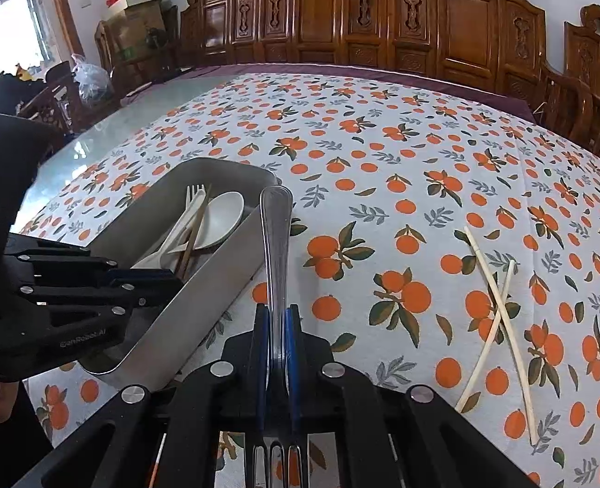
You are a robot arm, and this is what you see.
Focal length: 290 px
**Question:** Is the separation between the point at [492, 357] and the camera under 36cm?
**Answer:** Yes

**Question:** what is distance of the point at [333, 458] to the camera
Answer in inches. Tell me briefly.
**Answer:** The estimated depth of the point at [333, 458] from the camera is 5.2in.

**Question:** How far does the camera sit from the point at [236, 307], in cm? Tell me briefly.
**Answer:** The camera is separated from the point at [236, 307] by 21.2cm.

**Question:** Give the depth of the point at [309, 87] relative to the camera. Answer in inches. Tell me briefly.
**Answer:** The distance from the camera to the point at [309, 87] is 22.1in.

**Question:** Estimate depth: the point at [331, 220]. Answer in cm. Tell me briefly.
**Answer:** The z-distance from the camera to the point at [331, 220] is 26.8cm.

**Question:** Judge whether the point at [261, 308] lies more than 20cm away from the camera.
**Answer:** No

